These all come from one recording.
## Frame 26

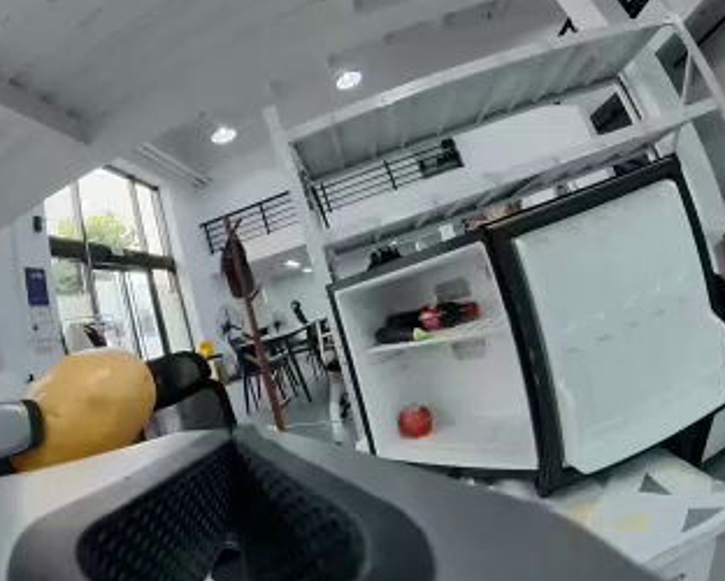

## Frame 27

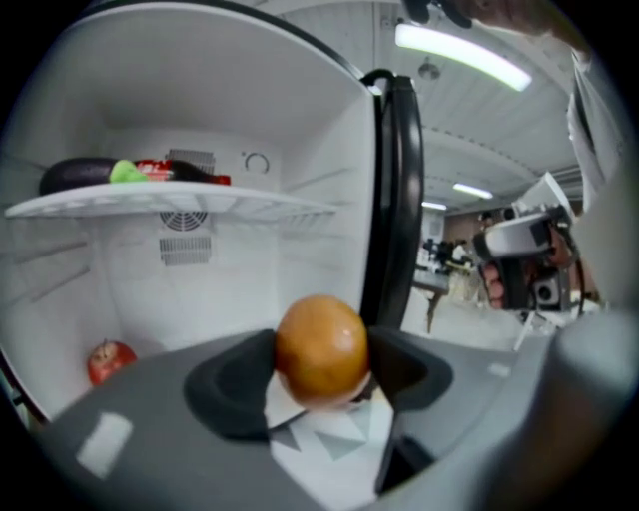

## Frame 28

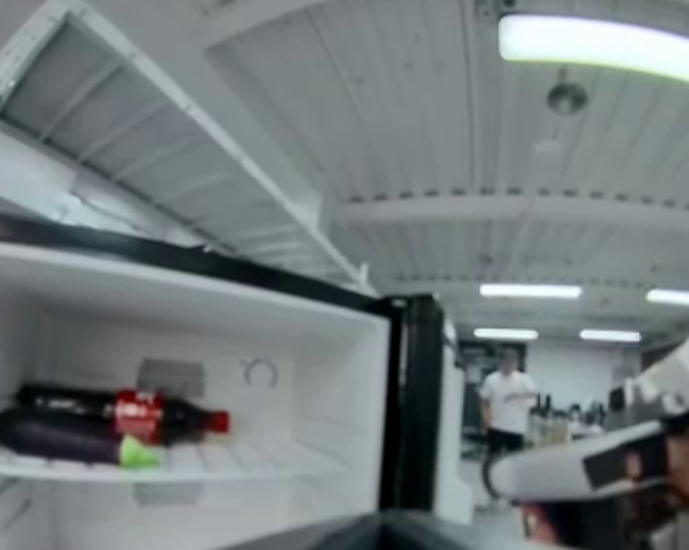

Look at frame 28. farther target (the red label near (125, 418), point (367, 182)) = point (367, 182)
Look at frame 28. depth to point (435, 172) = 2.5 m
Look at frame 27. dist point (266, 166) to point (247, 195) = 0.2 m
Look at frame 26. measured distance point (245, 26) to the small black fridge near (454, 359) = 2.0 m
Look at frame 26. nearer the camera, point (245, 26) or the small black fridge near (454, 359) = the small black fridge near (454, 359)
